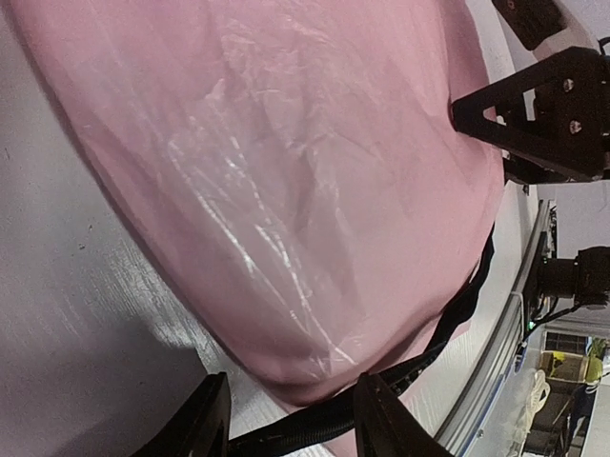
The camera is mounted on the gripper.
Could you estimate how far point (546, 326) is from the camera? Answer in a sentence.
The depth is 59.2 cm.

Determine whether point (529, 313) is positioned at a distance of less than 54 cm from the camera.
yes

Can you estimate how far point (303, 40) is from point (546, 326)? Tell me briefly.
Roughly 82.8 cm.

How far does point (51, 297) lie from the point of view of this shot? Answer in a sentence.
Point (51, 297) sits about 7.0 cm away.

